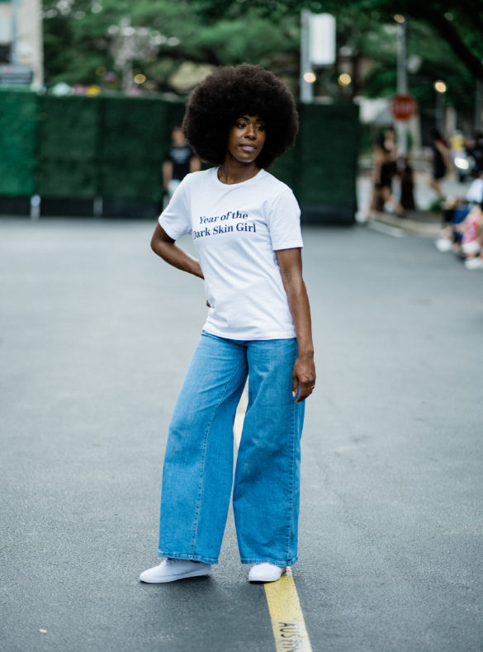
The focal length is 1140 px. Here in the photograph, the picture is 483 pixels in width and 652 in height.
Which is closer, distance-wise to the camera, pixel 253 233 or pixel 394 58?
pixel 253 233

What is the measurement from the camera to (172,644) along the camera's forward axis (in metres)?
3.74

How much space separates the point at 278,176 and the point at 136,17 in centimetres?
3914

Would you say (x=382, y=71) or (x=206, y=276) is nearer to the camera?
(x=206, y=276)

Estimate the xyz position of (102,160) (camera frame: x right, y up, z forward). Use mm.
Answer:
(-3119, 3722, 25641)

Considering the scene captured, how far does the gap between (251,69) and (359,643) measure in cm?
216

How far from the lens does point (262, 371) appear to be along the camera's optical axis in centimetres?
423

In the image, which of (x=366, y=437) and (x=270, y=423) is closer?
(x=270, y=423)

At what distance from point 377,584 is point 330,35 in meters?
32.6

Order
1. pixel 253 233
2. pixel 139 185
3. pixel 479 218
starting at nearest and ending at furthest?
pixel 253 233 < pixel 479 218 < pixel 139 185

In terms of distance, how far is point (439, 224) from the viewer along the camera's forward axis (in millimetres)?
23562

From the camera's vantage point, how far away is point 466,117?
241 feet

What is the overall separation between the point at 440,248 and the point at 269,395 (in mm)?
15467

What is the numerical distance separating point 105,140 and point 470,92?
35.3 metres

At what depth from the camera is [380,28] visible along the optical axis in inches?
2250

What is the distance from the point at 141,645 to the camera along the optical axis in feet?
12.2

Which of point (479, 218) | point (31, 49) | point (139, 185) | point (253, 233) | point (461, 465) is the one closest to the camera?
point (253, 233)

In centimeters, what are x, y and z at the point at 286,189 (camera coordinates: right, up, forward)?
(16, 50, 417)

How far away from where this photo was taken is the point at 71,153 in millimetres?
25625

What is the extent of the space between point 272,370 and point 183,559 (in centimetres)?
79

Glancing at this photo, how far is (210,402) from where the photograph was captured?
4.24 meters

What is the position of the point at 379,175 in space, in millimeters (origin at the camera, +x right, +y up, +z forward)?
(3142, 3434, 25984)

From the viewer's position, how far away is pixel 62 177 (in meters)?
25.7
